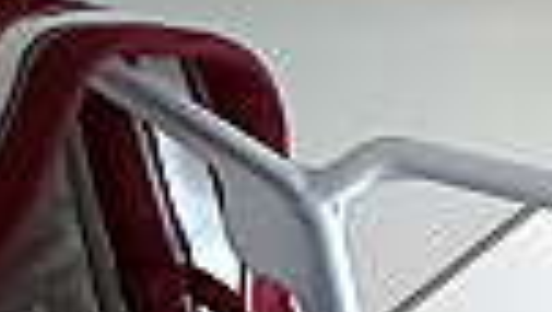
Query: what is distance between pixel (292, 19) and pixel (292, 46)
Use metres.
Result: 0.017 m
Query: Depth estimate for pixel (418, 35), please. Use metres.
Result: 0.327 m
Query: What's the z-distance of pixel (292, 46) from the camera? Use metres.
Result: 0.314 m
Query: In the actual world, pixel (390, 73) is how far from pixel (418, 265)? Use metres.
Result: 0.127 m
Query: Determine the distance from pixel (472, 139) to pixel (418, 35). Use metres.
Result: 0.077 m
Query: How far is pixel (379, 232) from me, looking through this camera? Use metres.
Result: 0.330 m
